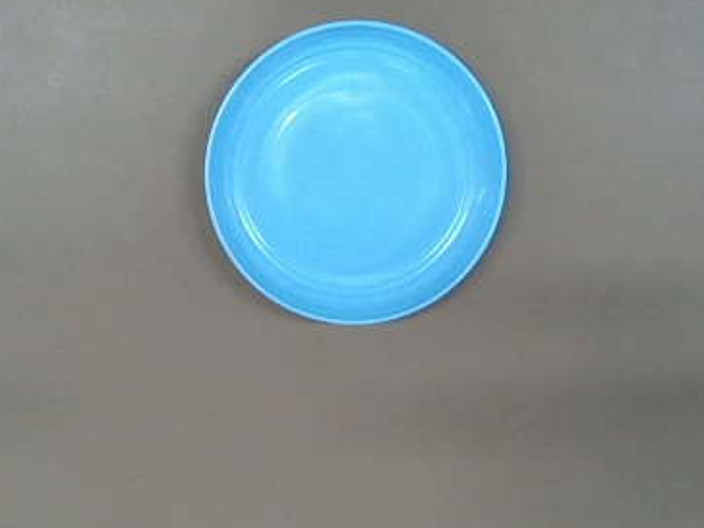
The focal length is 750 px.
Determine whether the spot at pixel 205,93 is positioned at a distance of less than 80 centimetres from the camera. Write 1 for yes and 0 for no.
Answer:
1
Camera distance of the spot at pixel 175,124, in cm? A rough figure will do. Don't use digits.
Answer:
Fifty-one centimetres
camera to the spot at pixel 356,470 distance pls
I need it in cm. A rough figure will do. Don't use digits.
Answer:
Fifty-six centimetres
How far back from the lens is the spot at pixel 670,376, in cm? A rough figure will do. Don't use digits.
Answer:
Fifty-five centimetres
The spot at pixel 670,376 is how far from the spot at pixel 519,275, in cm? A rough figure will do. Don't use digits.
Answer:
Thirteen centimetres
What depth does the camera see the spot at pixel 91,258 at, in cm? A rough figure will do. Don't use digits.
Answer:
Fifty-three centimetres
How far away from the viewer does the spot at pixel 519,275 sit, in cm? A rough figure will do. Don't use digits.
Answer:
Fifty-four centimetres
